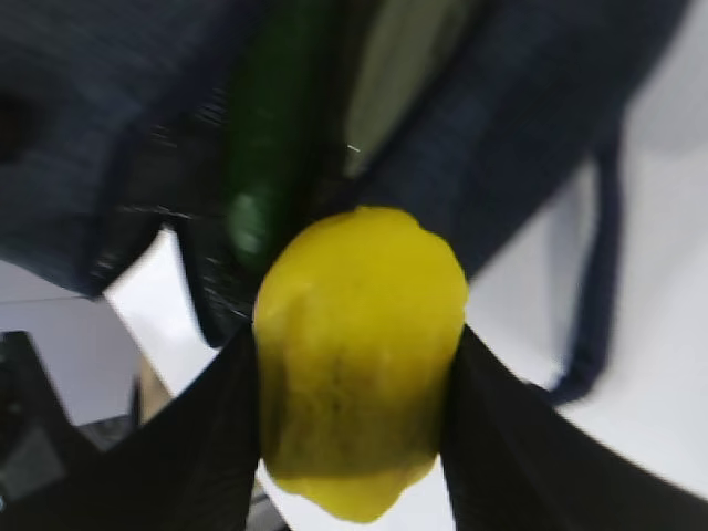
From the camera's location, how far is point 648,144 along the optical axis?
8.32 inches

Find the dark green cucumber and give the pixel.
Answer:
(271, 143)

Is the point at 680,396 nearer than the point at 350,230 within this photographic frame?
No

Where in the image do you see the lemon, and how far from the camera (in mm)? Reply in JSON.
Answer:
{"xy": [361, 354], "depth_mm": 102}

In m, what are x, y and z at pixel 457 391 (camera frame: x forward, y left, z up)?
(0.098, -0.018, -0.026)

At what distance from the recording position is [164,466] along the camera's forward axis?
0.068m

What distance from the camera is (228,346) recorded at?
103 millimetres

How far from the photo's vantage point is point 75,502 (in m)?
0.060

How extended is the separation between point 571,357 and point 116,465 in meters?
0.196

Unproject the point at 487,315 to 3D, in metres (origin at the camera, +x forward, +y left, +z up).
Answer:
(0.253, -0.061, -0.033)

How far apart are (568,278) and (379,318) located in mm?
153

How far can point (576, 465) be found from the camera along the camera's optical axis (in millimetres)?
68

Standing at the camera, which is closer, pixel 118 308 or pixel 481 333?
pixel 481 333

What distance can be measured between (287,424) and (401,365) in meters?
0.025

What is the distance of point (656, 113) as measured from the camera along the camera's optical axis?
21.0cm

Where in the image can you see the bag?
(543, 122)

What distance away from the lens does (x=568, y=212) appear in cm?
23.0

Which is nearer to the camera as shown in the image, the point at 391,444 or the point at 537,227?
the point at 391,444

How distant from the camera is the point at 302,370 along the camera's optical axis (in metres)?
0.103

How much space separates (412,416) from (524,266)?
0.153 meters
